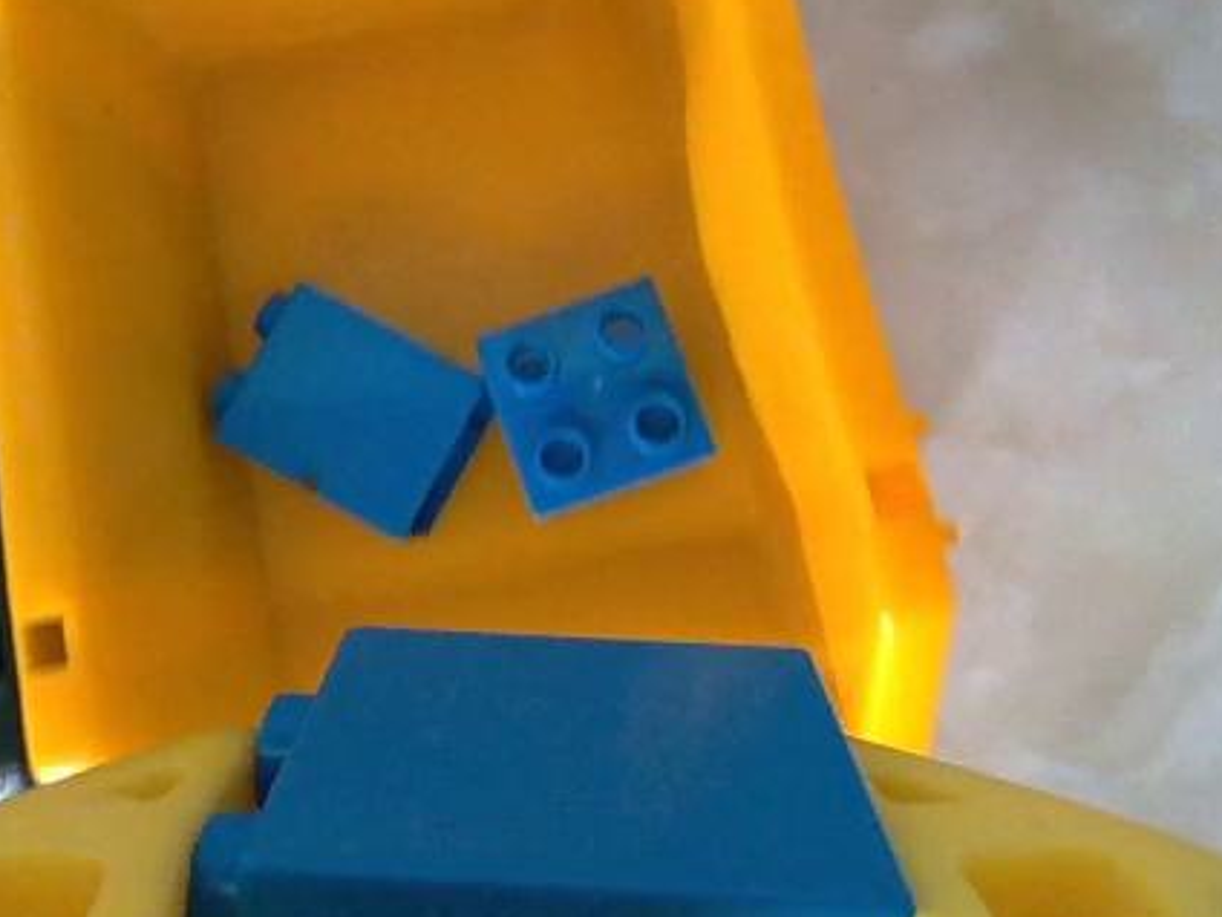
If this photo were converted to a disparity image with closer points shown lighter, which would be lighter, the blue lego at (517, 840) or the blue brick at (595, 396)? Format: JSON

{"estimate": "the blue lego"}

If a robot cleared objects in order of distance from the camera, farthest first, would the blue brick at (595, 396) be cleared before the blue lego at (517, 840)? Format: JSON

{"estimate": "yes"}

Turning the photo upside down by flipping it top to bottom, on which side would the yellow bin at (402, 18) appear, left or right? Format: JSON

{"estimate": "left"}

